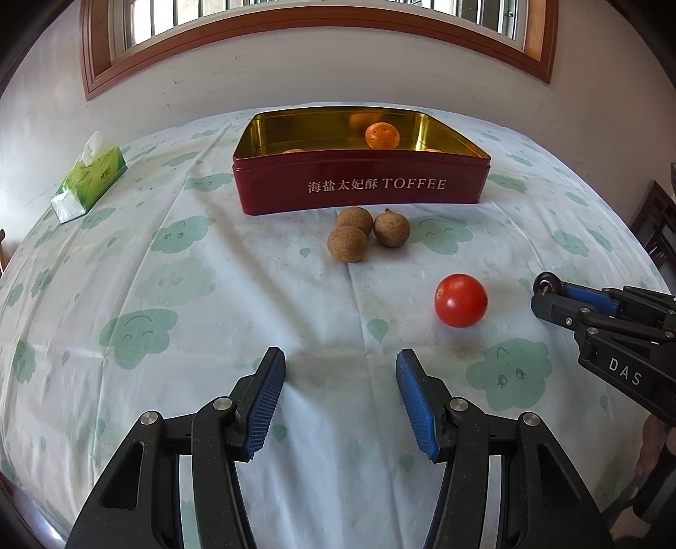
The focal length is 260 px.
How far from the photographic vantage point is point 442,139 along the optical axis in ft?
0.90

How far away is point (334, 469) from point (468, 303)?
10.4cm

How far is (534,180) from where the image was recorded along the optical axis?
0.986 feet

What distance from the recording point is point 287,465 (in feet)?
0.30

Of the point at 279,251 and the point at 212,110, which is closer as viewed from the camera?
the point at 279,251

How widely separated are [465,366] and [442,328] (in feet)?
0.09

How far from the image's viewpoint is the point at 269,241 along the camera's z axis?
18.3 cm

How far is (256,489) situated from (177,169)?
0.37m

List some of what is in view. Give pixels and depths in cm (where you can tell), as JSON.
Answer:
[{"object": "wood-framed window", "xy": [317, 17]}, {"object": "green tissue pack", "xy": [88, 181]}, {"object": "red toffee tin", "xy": [359, 190], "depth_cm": 20.3}, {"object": "orange mandarin", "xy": [382, 135], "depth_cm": 27.1}, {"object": "tomato", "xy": [460, 300], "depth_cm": 12.5}]

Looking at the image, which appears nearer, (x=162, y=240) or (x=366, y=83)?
(x=162, y=240)

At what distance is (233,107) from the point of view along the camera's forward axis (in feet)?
1.81

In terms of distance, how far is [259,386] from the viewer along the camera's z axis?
0.284 feet

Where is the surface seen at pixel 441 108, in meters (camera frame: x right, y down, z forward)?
(0.299, -0.523, 0.593)

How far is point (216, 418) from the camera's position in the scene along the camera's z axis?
6.7 cm

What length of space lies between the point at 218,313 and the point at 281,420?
0.241 ft

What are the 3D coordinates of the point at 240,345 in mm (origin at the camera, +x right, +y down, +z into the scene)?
(-54, 32, 130)

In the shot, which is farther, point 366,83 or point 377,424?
point 366,83

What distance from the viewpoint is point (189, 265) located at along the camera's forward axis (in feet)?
0.55
